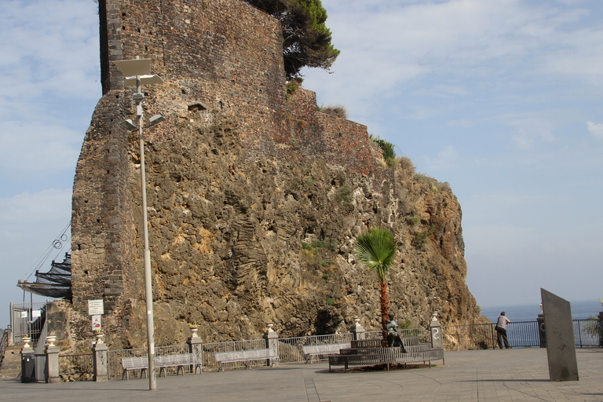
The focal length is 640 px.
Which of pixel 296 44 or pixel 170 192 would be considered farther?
pixel 296 44

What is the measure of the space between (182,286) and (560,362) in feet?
48.0

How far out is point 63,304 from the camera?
2041 centimetres

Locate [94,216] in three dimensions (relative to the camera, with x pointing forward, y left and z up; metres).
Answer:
(21.07, 6.79, -0.50)

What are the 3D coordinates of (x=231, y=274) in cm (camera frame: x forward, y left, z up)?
(2482, 271, -282)

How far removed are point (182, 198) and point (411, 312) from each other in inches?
604

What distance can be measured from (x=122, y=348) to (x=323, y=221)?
12.6 metres

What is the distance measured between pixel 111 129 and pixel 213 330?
8.10m

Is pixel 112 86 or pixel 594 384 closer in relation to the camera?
pixel 594 384

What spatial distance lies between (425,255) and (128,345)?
2091cm

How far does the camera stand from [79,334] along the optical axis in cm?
2023

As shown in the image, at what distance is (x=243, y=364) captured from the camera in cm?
2224

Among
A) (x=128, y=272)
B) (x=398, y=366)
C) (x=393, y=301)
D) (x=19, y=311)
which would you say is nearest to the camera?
(x=398, y=366)

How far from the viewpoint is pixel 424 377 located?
14.6 m

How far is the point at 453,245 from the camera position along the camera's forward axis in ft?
131

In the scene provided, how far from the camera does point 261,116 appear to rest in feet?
94.2

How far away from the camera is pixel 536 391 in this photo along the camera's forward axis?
425 inches

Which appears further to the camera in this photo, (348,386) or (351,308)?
(351,308)

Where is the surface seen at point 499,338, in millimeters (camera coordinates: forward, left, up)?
(25234, -7692, -5315)

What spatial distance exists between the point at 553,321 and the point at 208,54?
742 inches

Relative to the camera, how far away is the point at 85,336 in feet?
66.4

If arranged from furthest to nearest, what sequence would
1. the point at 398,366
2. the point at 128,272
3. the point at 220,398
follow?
1. the point at 128,272
2. the point at 398,366
3. the point at 220,398

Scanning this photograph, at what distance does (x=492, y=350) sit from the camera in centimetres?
2335
